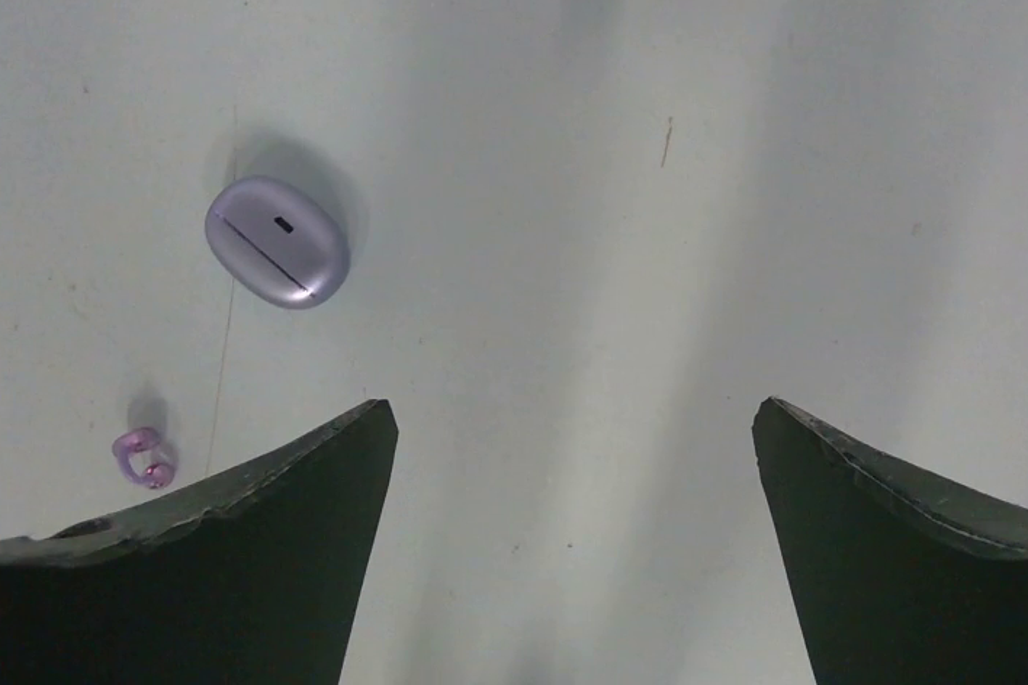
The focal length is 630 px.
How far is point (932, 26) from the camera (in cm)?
32.2
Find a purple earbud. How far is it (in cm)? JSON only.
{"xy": [144, 457], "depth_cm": 28.7}
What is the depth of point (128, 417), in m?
0.29
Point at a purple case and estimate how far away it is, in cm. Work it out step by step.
Position in the image: (276, 241)
Opposite edges: (219, 195), (334, 290)
Span in the image = √((334 − 219)² + (290 − 195)²) = 149 px
Real span ≈ 6.3 cm
Depth = focal length × real span ÷ span in the image = 630 × 6.3 ÷ 149 = 26.6 cm
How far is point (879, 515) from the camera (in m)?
0.09
